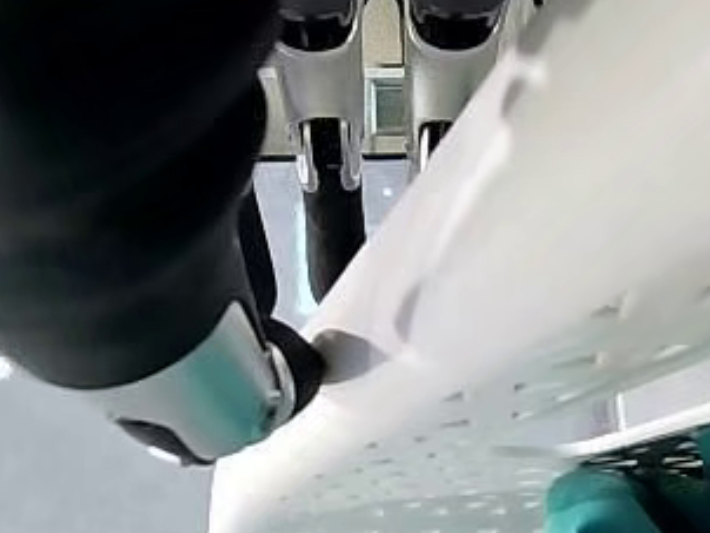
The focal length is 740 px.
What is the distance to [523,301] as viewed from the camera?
8.5cm

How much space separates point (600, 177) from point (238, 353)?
0.159 feet

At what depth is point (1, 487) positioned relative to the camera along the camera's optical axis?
531mm

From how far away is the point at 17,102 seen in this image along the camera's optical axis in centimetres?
5.5

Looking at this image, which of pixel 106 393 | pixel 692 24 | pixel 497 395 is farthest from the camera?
pixel 497 395

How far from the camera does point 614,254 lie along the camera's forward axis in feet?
0.235

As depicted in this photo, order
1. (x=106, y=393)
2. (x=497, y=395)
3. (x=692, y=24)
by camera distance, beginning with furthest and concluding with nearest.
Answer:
(x=497, y=395), (x=106, y=393), (x=692, y=24)

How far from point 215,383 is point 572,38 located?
5.7cm

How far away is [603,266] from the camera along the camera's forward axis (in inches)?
2.91

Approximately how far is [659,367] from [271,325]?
61mm

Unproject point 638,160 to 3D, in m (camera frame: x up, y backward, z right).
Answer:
(0.009, -0.063, 0.024)

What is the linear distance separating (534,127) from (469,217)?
0.052 ft

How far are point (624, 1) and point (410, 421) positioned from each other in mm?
82

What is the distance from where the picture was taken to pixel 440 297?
95 millimetres

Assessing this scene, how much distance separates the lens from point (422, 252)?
0.315ft

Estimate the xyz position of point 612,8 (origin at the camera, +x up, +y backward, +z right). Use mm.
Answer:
(20, -59, 20)

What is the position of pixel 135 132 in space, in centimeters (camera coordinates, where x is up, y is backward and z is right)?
(1.0, -6.1, -1.7)

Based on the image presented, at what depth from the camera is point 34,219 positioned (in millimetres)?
63

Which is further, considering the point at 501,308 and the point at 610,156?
the point at 501,308

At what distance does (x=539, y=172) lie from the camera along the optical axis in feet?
0.237

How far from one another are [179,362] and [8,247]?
0.026 metres

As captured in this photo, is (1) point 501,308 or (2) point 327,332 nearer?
(1) point 501,308

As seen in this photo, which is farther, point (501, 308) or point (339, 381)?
point (339, 381)
